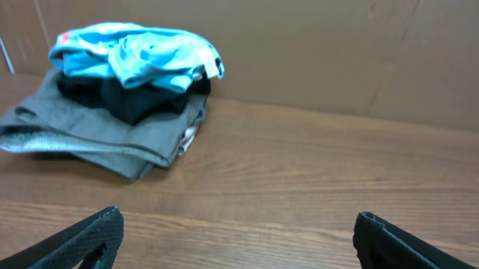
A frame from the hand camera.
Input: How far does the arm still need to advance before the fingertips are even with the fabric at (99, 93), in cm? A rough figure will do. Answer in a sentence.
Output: Along the tool axis, the fabric at (99, 93) sits beyond the tool tip by 28 cm.
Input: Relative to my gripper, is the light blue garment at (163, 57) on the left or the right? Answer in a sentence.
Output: The light blue garment at (163, 57) lies to the gripper's left.
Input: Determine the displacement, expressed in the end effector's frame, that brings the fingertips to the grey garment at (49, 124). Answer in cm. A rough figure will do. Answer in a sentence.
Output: The hand-frame displacement from the fingertips to the grey garment at (49, 124) is 25 cm left, 5 cm down and 21 cm forward.
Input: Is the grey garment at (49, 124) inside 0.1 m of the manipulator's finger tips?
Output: Nope.
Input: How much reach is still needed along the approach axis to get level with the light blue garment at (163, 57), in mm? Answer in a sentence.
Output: The light blue garment at (163, 57) lies ahead of the gripper tips, along the gripper axis, by 287 mm.
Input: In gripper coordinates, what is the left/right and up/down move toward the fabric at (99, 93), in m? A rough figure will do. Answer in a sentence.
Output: The alignment correction needed for the fabric at (99, 93) in gripper coordinates is 0.21 m left and 0.03 m down.
